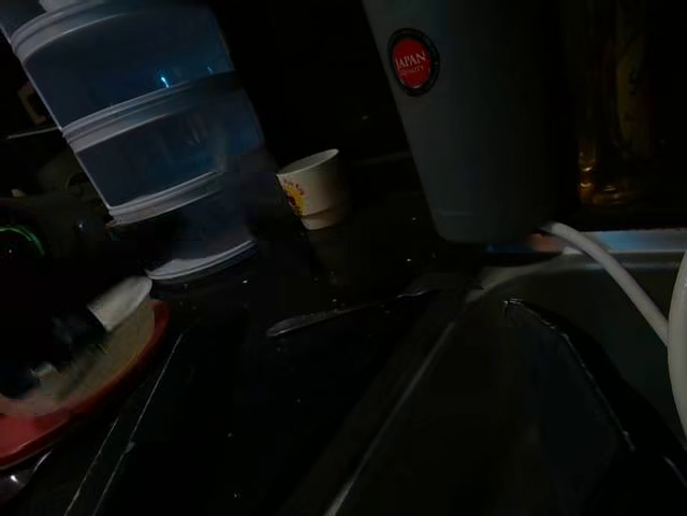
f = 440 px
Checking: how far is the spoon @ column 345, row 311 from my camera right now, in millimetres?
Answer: roughly 339mm
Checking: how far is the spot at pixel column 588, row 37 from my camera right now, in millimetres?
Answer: roughly 295mm
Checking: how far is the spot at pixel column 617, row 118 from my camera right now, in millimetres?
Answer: roughly 314mm
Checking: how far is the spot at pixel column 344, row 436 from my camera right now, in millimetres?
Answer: roughly 241mm
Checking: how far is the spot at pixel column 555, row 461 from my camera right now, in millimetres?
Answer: roughly 75mm
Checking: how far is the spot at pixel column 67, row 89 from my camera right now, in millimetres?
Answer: roughly 479mm
